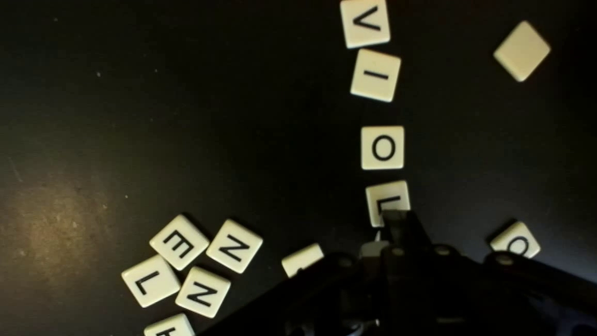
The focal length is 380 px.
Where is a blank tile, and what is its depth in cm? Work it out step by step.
Pixel: (522, 51)
Edges: (505, 69), (539, 34)
Size in the image = √((539 - 505)² + (69 - 34)²) = 49 px
Actual size ≈ 2.1 cm
Depth = focal length × actual size / size in the image = 380 × 2.1 / 49 = 16.3 cm
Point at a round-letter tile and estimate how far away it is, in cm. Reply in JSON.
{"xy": [516, 240], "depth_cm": 18.1}
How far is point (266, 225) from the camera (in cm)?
16.8
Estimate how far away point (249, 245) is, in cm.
16.7
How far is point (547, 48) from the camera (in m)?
0.167
